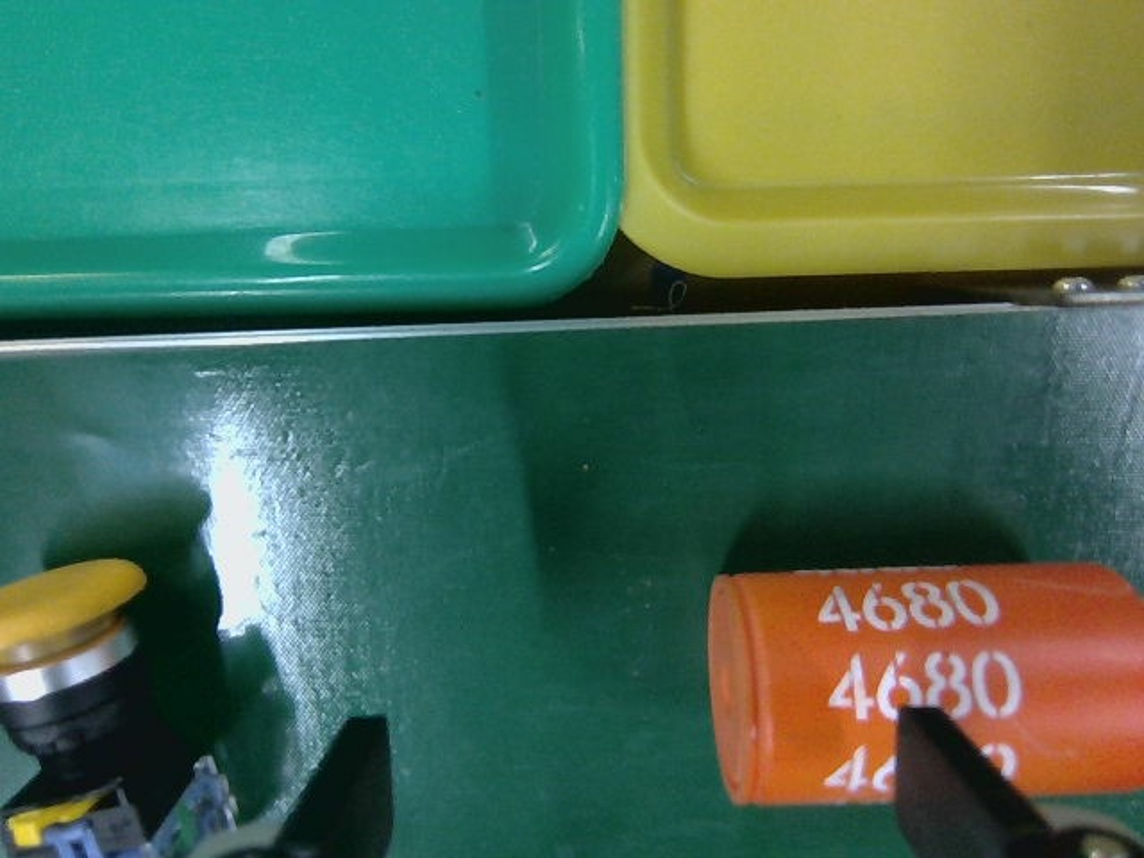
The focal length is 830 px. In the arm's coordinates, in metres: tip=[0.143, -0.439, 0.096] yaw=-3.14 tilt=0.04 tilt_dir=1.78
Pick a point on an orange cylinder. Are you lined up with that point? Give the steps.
Orange cylinder: pixel (1026, 651)
Spot straight below the gripper: (624, 650)
Error right in the image ~ 0.075 m
Error up in the image ~ 0.013 m
Image right, in the arm's axes = (cos(yaw), sin(yaw)) = (cos(-3.14), sin(-3.14)) = (-1.000, -0.002)
Image up, in the arm's axes = (-sin(yaw), cos(yaw)) = (0.002, -1.000)
Move = error right * image right + error up * image up = 0.075 * (-1.000, -0.002) + 0.013 * (0.002, -1.000) = (-0.075, -0.013) m
Goal = tip + move = (0.143, -0.439) + (-0.075, -0.013) = (0.068, -0.452) m
Distance to move = sqrt((-0.075)**2 + (-0.013)**2) = 0.076 m
Lined up (within 0.02 m)? 0.076 >= 0.02, so no
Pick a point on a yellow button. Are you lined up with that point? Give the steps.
Yellow button: pixel (49, 606)
Spot straight below the gripper: (624, 650)
Error right in the image ~ -0.120 m
Error up in the image ~ 0.022 m
Image right, in the arm's axes = (cos(yaw), sin(yaw)) = (cos(-3.14), sin(-3.14)) = (-1.000, -0.002)
Image up, in the arm's axes = (-sin(yaw), cos(yaw)) = (0.002, -1.000)
Move = error right * image right + error up * image up = -0.120 * (-1.000, -0.002) + 0.022 * (0.002, -1.000) = (0.120, -0.022) m
Goal = tip + move = (0.143, -0.439) + (0.120, -0.022) = (0.263, -0.461) m
Distance to move = sqrt(0.120**2 + (-0.022)**2) = 0.122 m
Lined up (within 0.02 m)? 0.122 >= 0.02, so no
